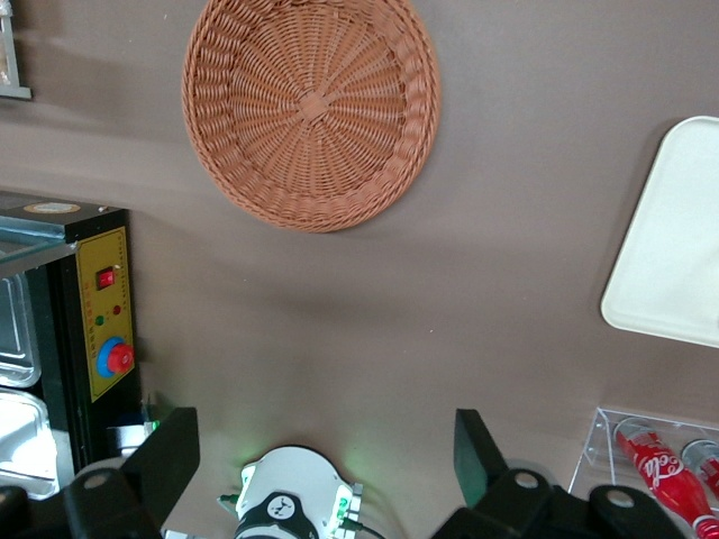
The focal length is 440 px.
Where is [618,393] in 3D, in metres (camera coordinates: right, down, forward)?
(0.357, 0.165, 0.604)

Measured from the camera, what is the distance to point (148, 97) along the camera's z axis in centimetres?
55.7

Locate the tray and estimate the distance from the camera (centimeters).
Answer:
(675, 246), 52.9 centimeters

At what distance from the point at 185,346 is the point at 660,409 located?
27.39 inches

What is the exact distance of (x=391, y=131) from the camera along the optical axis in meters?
0.522

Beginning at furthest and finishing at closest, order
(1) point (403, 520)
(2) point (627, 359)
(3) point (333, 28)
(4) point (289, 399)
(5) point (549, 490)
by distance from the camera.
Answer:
(1) point (403, 520), (4) point (289, 399), (2) point (627, 359), (3) point (333, 28), (5) point (549, 490)

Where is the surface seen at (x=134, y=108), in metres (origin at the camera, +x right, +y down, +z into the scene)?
(-0.297, -0.218, 0.564)

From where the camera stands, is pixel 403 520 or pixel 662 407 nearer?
pixel 662 407

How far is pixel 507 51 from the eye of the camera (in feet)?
1.599

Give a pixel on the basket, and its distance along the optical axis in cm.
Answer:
[311,107], 52.5 cm

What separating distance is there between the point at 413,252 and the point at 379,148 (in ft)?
0.460

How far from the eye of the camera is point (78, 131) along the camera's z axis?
0.584 meters

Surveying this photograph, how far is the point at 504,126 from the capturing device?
51.3cm

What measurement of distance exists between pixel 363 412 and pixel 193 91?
49.5 cm

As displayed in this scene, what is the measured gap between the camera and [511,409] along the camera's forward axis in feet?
2.079

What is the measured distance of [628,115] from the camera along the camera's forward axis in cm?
49.2

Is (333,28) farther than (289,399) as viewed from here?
No

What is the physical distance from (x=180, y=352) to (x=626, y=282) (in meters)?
0.641

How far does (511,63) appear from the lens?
0.491 meters
